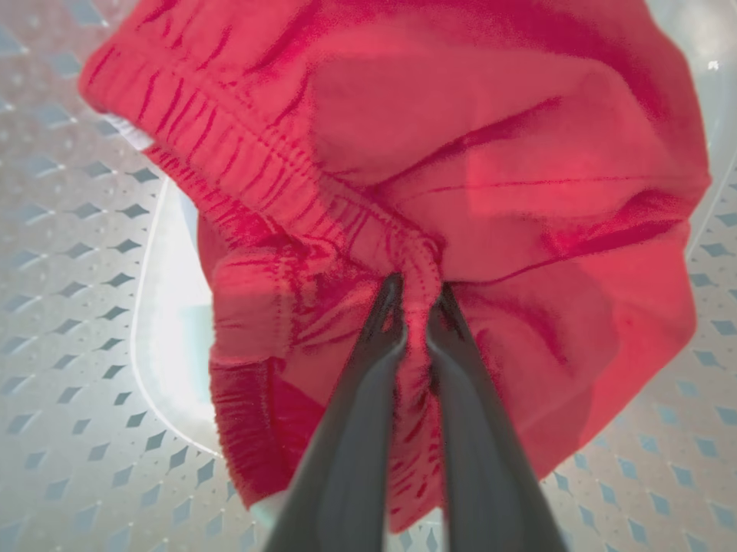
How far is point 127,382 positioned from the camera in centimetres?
14.1

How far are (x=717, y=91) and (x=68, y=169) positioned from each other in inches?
8.45

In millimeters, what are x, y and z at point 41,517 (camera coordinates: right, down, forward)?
(-91, 68, 109)

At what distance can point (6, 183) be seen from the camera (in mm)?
85

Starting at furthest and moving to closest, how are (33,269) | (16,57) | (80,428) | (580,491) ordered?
(580,491), (80,428), (33,269), (16,57)

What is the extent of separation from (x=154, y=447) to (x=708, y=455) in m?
0.193

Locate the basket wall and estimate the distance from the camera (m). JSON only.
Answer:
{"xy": [29, 269], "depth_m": 0.099}

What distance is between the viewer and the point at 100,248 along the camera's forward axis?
0.383 feet

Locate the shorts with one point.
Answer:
[512, 176]

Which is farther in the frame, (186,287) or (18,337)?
(186,287)

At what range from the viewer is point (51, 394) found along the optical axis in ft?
0.378

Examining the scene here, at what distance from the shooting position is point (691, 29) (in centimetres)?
12.2

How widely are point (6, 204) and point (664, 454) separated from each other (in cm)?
20.4

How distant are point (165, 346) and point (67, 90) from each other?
3.77 inches

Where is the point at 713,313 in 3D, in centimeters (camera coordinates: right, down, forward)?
(12.6, 1.4, 12.4)

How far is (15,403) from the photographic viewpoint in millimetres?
106

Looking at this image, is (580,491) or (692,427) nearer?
(692,427)

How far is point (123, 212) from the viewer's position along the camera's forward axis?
0.387ft

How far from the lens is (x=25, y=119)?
0.268 feet
